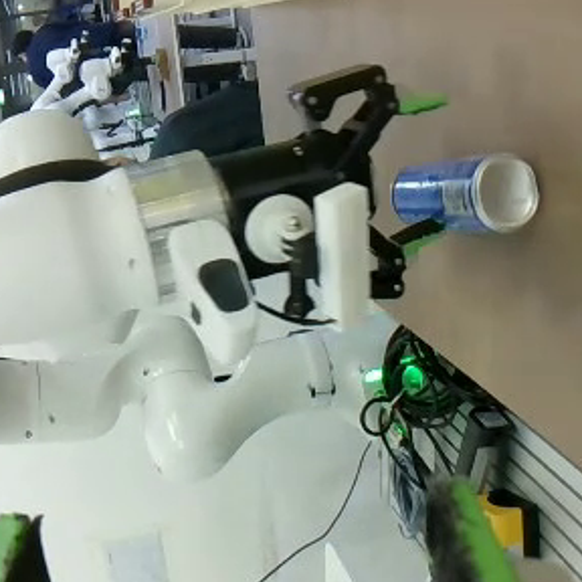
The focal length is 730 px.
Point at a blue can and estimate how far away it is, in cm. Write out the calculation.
Position in the image: (479, 195)
Opposite edges: (465, 158), (465, 231)
Span in pixels = 231 − 158 = 73 px
Actual span ≈ 4.8 cm
Distance = focal length × actual span / span in pixels = 730 × 4.8 / 73 = 48.0 cm
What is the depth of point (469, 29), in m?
0.488
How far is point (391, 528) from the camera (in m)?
1.233
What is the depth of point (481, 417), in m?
0.812
